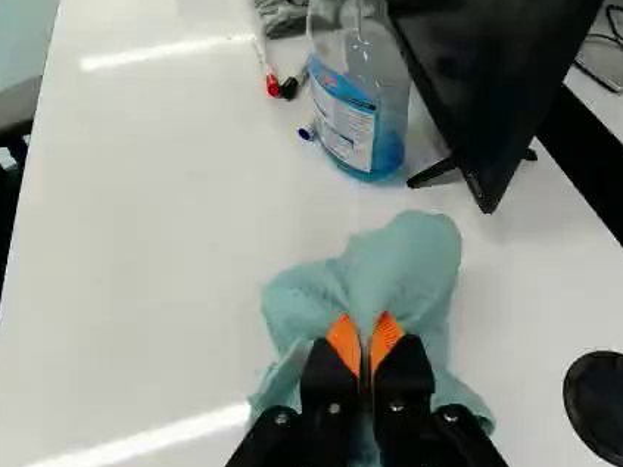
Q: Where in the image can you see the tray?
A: No tray in view, so I can't say.
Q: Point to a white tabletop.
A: (156, 282)
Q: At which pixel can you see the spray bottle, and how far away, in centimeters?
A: (358, 89), 30.4 centimeters
